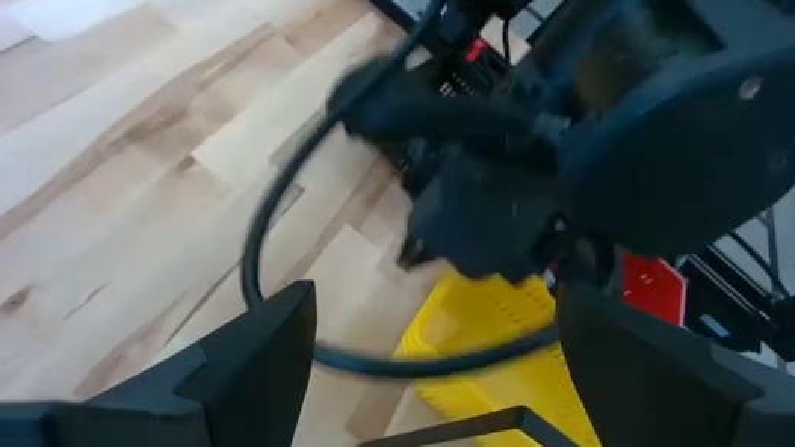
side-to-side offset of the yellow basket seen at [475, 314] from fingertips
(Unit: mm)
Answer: right 54 millimetres
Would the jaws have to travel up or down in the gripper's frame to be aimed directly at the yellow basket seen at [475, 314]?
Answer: down
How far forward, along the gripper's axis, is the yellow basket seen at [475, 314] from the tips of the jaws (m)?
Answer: 0.247 metres
